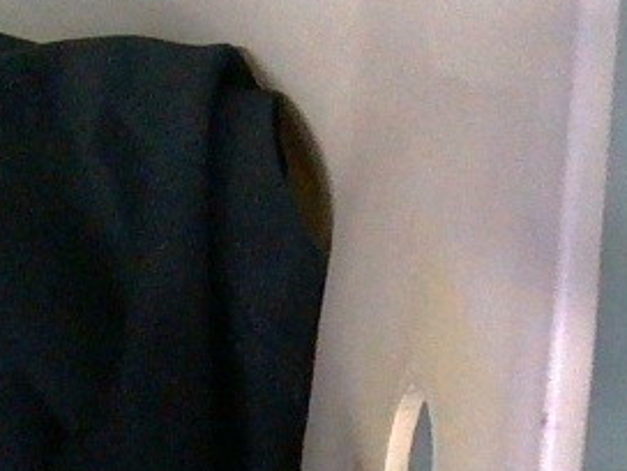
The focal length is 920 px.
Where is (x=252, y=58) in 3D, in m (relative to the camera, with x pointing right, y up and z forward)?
(-0.013, 0.039, 0.211)

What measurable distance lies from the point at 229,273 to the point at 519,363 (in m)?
0.119

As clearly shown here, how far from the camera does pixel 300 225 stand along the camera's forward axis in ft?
0.625

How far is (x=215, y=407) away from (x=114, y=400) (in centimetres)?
2.1

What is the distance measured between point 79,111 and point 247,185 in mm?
49

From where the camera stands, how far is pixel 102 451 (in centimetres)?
18.6

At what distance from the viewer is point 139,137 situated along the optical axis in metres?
0.211

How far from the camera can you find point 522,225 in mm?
82

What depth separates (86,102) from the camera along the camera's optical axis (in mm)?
217

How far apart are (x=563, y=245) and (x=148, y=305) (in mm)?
129

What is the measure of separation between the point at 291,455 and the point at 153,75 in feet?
0.297

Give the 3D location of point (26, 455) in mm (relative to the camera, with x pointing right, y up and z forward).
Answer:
(-63, -48, 200)

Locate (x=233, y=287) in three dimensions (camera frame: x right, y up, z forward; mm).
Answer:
(-16, -11, 191)

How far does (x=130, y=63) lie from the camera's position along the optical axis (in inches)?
8.53

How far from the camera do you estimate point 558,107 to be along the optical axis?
3.03 inches

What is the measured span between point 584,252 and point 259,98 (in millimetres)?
138

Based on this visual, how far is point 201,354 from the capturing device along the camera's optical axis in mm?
185

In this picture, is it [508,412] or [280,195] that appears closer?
[508,412]

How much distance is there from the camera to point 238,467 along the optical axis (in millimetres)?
189
